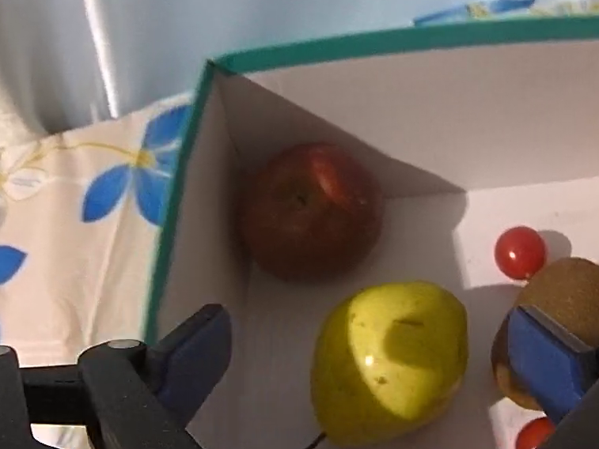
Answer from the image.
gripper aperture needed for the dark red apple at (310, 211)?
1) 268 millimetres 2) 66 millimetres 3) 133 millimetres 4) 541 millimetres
2) 66 millimetres
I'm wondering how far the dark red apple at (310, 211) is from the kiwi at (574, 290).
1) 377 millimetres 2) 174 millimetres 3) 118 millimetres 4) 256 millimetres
3) 118 millimetres
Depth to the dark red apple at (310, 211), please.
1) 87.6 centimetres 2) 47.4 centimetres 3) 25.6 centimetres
3) 25.6 centimetres
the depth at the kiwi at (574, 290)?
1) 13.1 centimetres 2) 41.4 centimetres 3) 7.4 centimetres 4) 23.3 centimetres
4) 23.3 centimetres
